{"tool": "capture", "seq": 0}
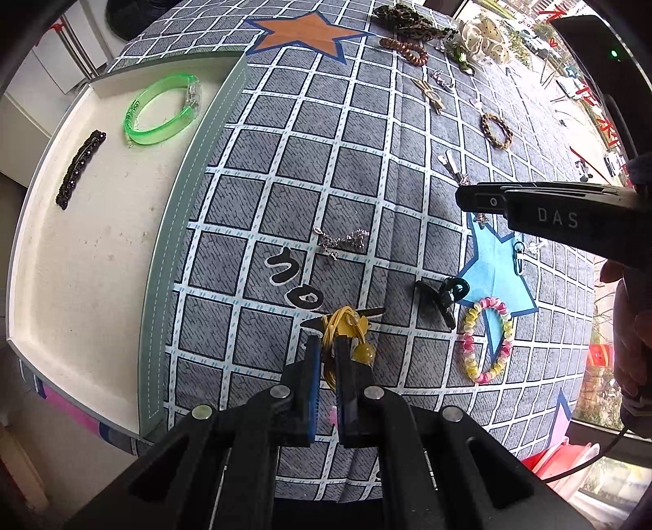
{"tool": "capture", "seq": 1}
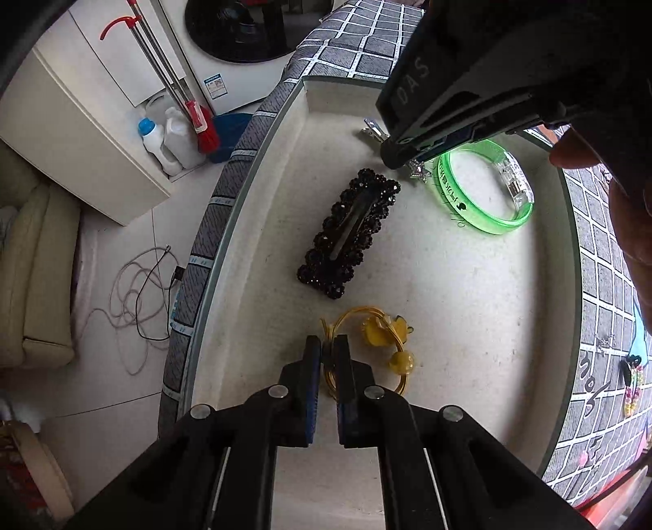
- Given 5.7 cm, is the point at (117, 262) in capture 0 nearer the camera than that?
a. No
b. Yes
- a.
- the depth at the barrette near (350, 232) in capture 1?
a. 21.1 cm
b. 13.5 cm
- b.
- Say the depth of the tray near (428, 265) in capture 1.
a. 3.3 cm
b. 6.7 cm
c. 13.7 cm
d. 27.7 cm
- c.
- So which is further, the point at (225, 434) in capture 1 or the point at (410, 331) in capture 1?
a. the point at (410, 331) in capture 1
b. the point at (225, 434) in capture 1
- a.
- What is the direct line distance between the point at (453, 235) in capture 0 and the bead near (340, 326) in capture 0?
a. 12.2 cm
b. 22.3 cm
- a.
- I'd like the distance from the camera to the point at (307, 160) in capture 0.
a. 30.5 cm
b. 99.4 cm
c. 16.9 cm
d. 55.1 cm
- c.
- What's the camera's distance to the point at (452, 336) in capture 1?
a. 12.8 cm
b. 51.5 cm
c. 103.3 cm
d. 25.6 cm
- a.
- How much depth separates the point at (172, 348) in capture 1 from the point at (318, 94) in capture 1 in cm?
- 2.2 cm
